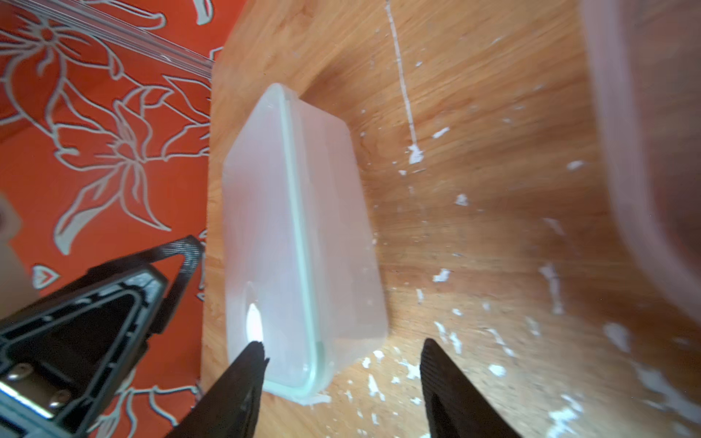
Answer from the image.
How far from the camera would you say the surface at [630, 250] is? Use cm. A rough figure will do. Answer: around 10 cm
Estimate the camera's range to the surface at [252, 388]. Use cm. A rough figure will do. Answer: around 8 cm
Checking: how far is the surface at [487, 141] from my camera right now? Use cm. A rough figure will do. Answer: around 14 cm
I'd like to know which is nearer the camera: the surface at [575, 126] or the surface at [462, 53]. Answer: the surface at [575, 126]
